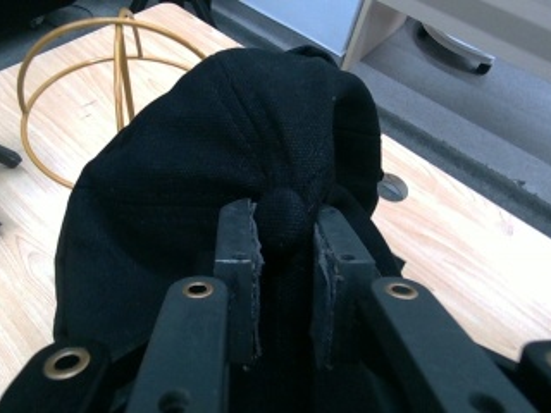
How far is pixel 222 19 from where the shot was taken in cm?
182.9

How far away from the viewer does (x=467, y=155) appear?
1.48 metres

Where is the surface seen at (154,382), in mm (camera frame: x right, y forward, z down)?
(-16, 49, 24)

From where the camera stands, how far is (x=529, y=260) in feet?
1.64

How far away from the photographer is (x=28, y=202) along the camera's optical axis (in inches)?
16.52

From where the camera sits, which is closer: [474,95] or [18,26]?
[18,26]

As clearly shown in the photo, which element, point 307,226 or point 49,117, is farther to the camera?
point 49,117

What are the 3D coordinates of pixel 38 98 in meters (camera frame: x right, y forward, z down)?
(-0.345, 0.516, -0.157)

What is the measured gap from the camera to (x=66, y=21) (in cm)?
163.0

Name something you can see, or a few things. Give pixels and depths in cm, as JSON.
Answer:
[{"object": "cap", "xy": [224, 147], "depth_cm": 11.2}]

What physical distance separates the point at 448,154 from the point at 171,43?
1180mm

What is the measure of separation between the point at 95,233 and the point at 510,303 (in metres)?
0.48

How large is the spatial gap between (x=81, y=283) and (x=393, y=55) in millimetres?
1924

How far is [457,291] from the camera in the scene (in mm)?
456

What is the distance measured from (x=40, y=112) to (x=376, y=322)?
0.58 metres

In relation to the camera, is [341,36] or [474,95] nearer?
[341,36]

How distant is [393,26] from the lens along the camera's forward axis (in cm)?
183.7

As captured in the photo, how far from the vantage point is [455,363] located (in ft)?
0.18
